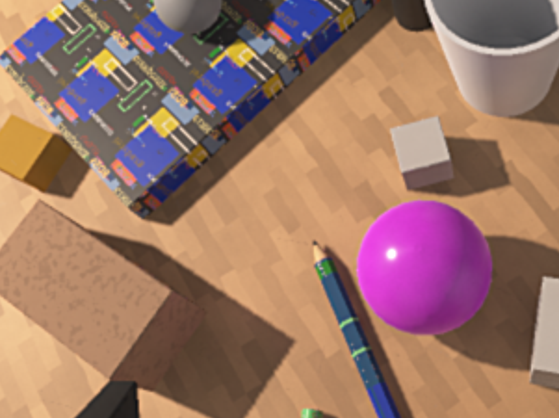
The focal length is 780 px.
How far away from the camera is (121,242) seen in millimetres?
471

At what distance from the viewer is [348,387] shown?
40.7cm

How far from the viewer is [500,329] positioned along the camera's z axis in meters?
0.40

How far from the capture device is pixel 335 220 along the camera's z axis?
440mm

